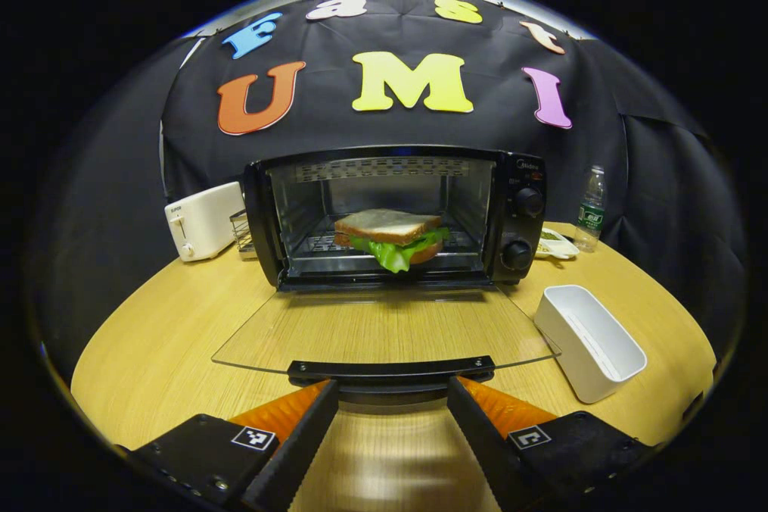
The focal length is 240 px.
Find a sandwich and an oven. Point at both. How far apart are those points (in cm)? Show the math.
Sandwich: at (396, 235), depth ≈ 24.7 cm
Oven: at (484, 176), depth ≈ 23.7 cm
Gap across the image ≈ 12.8 cm
Depth gap = 24.7 − 23.7 = 1.0 cm
Distance = √(gap across the image² + depth gap²) = √(12.8² + 1.0²) = 12.8 cm
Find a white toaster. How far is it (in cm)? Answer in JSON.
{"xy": [198, 214], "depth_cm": 34.2}
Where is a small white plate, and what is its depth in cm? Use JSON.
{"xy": [558, 248], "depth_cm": 38.5}
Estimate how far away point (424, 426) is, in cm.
15.4
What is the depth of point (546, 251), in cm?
37.1
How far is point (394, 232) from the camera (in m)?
0.252
